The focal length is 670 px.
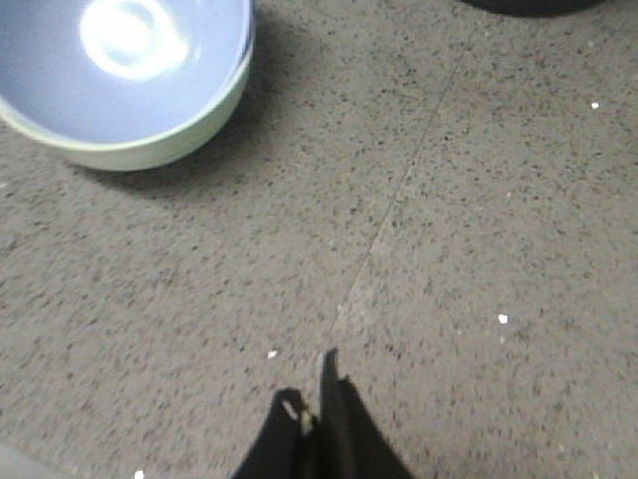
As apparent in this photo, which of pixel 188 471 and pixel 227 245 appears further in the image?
pixel 227 245

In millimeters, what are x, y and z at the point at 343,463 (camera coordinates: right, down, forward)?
(3, 29, 85)

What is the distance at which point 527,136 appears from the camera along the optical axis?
366mm

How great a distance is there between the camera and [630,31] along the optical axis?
39.7 centimetres

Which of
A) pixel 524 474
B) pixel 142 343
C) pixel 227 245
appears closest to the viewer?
pixel 524 474

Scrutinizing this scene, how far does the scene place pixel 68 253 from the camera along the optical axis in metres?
0.336

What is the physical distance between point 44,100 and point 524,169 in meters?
0.246

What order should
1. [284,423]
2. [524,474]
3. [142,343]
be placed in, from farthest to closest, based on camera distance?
[142,343] → [524,474] → [284,423]

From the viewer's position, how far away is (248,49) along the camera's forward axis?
0.320 meters

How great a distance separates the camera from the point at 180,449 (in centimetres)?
29.6

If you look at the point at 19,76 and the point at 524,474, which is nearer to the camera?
the point at 524,474

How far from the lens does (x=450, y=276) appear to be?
0.331m

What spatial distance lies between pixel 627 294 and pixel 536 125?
4.02 inches

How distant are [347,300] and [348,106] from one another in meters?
0.114

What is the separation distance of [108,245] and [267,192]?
8.6 centimetres

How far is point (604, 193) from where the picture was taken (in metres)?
0.352

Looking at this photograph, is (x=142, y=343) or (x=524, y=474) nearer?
(x=524, y=474)

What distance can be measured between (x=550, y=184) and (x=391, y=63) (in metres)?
0.112

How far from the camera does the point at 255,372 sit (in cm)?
31.1

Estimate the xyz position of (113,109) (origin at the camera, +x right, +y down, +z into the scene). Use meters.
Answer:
(-0.104, -0.066, 0.340)

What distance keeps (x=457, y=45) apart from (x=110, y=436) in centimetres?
28.1

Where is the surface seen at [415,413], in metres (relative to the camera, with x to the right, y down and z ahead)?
(0.044, 0.079, 0.303)

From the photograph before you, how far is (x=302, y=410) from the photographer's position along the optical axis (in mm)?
107
